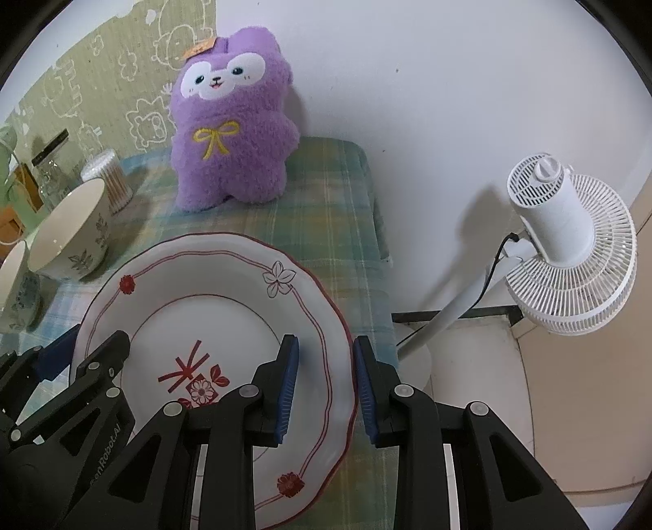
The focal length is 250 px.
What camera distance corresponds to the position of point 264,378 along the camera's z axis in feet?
0.28

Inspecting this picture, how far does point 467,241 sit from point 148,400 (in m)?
0.64

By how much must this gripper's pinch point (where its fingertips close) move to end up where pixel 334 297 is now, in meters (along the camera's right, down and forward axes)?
(0.006, -0.024, 0.055)

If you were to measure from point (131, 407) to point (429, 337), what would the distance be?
62.4 centimetres

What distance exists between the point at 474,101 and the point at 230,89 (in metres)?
0.33

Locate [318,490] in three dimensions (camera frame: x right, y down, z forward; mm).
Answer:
(-2, 90, 79)

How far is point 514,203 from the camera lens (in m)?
0.24

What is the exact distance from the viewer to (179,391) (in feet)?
0.40

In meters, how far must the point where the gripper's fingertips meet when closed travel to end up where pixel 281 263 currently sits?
0.06

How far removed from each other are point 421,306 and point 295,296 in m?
0.79

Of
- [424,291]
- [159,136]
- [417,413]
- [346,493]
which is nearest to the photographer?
[417,413]

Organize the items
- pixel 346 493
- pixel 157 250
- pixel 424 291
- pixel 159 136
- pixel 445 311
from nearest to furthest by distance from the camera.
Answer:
pixel 346 493 → pixel 157 250 → pixel 159 136 → pixel 445 311 → pixel 424 291

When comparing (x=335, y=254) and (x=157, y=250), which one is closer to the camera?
(x=157, y=250)

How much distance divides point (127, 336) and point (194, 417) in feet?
0.33

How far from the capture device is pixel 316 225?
0.22 meters

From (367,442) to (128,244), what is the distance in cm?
28.7

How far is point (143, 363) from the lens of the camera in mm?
127

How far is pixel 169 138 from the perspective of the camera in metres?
0.29

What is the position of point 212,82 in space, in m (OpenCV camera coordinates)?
(-0.106, -0.187, 0.166)

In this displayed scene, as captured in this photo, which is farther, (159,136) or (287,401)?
(159,136)

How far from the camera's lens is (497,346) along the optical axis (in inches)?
35.06

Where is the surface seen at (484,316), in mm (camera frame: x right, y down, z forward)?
(726, 167, 965)

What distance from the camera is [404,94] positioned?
26.3cm

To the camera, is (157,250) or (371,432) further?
(157,250)

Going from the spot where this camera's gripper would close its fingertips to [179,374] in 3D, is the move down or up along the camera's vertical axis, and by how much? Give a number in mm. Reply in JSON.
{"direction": "down", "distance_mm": 21}

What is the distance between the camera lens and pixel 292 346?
0.11 metres

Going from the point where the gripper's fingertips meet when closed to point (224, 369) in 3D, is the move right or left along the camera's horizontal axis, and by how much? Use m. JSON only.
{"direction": "left", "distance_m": 0.059}
